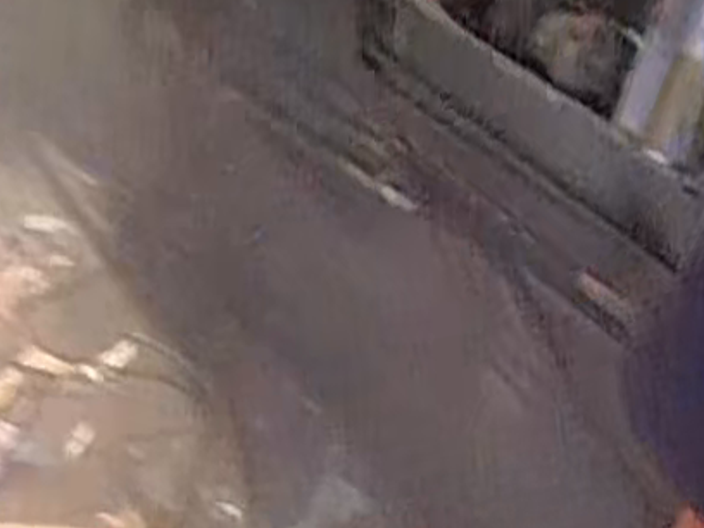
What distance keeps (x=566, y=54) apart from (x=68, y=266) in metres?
1.228

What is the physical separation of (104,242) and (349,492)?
0.774m

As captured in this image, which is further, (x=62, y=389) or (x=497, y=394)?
(x=62, y=389)

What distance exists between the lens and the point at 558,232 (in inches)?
53.86

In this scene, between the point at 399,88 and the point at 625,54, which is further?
the point at 399,88

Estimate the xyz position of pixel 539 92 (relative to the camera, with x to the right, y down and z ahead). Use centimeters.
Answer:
(18.3, -16.8, 121.0)

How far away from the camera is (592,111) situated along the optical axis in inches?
49.89

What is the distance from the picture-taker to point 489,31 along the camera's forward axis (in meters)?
1.322

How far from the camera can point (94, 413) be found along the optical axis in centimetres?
196.7

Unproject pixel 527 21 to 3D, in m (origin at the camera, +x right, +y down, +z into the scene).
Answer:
(0.193, -0.267, 1.363)

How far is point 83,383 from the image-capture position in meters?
2.022

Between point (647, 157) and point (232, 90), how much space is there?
0.765 m

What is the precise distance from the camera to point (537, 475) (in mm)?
1616

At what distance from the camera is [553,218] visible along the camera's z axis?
53.06 inches

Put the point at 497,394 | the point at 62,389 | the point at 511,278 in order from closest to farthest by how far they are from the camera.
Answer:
the point at 511,278 < the point at 497,394 < the point at 62,389

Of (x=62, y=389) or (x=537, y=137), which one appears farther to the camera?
(x=62, y=389)

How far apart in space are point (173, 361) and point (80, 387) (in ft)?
0.525

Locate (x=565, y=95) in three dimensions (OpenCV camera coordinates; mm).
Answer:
(212, -167, 1230)

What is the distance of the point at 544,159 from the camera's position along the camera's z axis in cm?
128.0

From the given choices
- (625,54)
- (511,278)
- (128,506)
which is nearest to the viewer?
(625,54)

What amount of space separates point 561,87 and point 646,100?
0.133 metres

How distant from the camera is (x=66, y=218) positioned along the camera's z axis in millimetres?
2334

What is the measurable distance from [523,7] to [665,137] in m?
0.318
